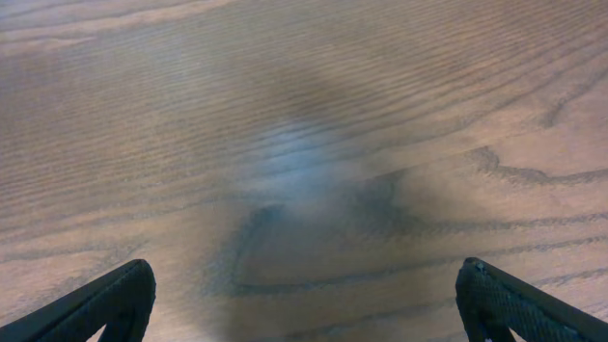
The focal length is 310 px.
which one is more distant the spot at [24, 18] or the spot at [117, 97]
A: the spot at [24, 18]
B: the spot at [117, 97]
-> A
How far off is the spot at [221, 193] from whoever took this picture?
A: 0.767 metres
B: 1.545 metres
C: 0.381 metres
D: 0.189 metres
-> D
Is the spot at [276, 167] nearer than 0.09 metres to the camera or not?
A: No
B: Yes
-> A
